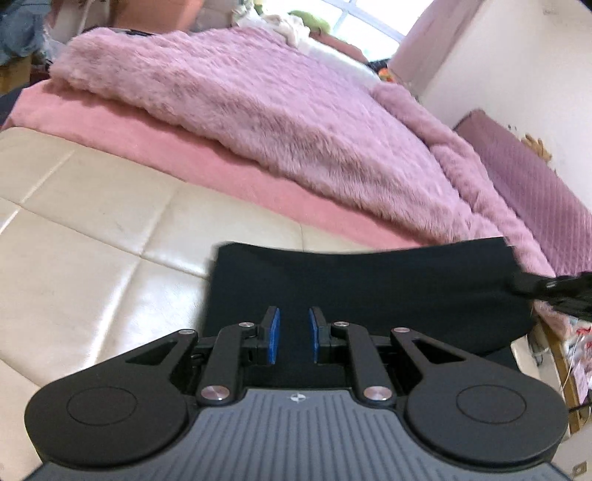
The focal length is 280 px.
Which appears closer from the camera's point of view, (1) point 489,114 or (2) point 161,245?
(2) point 161,245

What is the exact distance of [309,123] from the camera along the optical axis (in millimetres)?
446

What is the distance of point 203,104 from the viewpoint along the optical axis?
38.6 cm

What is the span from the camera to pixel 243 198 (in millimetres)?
423

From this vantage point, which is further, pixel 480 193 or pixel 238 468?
pixel 480 193

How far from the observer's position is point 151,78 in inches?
13.62

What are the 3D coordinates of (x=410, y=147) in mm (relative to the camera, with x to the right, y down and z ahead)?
(467, -414, 1017)

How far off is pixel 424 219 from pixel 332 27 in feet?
8.738

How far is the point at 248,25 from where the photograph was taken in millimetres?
1469

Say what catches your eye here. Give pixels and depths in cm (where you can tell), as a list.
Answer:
- pink sheet (207, 155): 41.7 cm
- black pants (370, 281)
- fluffy pink blanket (278, 122): 42.5 cm

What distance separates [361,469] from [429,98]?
8.576ft

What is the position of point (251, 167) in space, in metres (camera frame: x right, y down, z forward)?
(-0.077, -0.136, 0.447)

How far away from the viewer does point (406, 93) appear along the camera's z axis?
4.977 ft

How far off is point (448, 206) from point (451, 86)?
2.091m

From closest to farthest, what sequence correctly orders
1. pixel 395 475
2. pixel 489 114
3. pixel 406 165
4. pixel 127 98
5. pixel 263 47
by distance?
1. pixel 395 475
2. pixel 127 98
3. pixel 406 165
4. pixel 263 47
5. pixel 489 114

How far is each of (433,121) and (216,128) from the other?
1.394 metres

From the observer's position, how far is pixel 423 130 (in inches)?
53.13

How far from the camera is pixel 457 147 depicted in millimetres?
1180
